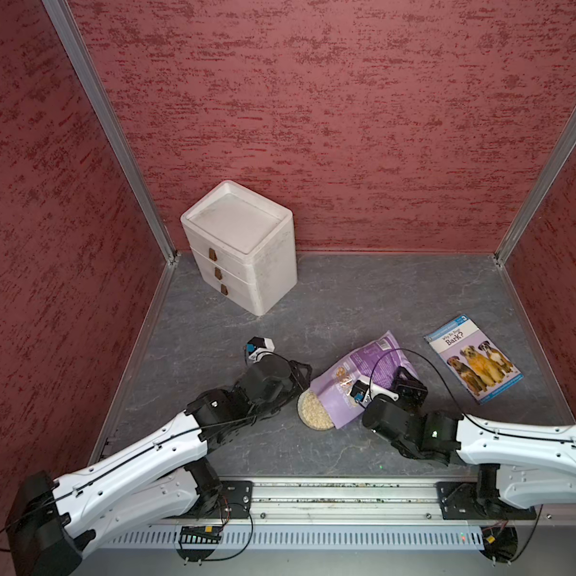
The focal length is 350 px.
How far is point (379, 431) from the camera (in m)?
0.610
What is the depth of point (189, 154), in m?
0.981
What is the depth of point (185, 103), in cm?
86.8
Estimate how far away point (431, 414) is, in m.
0.604
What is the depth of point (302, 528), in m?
0.726
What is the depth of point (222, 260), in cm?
95.1
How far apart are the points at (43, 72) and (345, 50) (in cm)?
62.3
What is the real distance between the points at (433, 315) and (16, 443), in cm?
102.3
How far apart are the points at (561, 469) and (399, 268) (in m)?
0.790
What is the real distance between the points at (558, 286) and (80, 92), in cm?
132.6
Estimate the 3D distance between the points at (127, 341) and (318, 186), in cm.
72.5
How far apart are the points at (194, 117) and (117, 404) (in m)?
0.786
